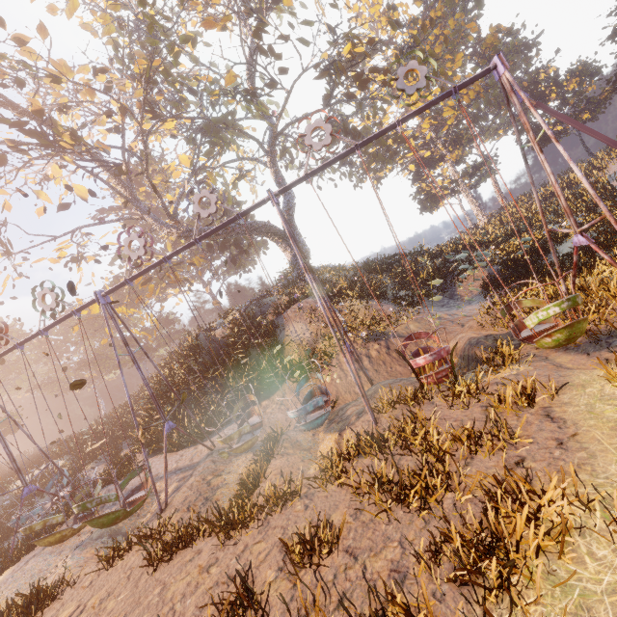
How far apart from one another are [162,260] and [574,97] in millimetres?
41609

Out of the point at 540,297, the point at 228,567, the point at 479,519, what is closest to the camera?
the point at 479,519

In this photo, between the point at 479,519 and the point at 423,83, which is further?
the point at 423,83

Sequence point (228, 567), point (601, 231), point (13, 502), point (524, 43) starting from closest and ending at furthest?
point (228, 567)
point (601, 231)
point (13, 502)
point (524, 43)

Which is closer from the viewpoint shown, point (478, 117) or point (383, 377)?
point (383, 377)

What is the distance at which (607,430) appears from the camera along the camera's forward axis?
3.95 m

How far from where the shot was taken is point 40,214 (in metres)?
20.4

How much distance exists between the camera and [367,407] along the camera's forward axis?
688cm

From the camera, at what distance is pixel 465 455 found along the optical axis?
4.73 m

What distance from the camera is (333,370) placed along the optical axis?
490 inches

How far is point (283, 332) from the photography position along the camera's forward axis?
16016 millimetres

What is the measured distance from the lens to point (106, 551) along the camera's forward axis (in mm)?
8281

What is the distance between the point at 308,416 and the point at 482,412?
5130 millimetres

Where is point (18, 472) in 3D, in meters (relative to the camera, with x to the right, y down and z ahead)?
(-9.85, 5.59, 10.48)

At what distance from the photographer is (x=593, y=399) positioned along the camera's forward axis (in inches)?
181

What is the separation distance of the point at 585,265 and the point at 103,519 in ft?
55.7

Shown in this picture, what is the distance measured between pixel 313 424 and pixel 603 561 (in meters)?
6.04

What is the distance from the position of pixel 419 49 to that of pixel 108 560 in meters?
29.0

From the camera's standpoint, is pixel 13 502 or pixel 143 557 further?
pixel 13 502

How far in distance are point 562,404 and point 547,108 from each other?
653 centimetres

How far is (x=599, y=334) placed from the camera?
6.38m

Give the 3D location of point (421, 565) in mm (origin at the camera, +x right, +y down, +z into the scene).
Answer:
(1170, 2653, 3186)

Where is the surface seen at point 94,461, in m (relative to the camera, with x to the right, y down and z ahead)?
(-12.86, 9.20, 18.58)
